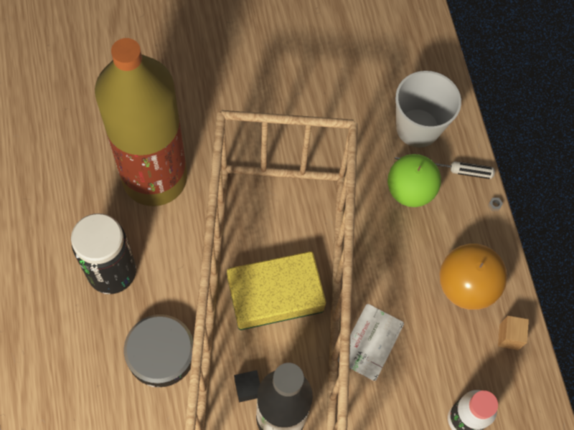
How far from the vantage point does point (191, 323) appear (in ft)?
3.749

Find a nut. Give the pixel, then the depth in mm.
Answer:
(497,202), 1220 mm

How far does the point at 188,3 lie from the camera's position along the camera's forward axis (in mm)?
1325

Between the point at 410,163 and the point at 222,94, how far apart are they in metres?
0.289

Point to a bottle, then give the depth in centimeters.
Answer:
[473, 411], 101.8 centimeters

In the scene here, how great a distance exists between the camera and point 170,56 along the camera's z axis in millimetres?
1290

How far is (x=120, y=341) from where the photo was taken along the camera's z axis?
3.708ft

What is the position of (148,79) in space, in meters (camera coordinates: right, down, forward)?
(-0.148, -0.144, 0.962)

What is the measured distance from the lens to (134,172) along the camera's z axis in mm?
1106

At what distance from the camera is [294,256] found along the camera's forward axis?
3.745ft

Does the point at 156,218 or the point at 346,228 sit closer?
the point at 346,228

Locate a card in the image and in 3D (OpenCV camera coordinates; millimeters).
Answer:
(372,341), at (109, 160, 1142)

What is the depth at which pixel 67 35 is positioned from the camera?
1.296 metres

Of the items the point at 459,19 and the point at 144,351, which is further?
the point at 459,19

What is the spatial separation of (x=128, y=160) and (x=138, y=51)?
0.183 m

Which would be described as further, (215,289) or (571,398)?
(571,398)

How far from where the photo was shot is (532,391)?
1127mm

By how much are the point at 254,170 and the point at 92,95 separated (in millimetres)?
255

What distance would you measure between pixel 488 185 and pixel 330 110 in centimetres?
24.2

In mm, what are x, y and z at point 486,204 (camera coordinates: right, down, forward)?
(269, -14, 1222)
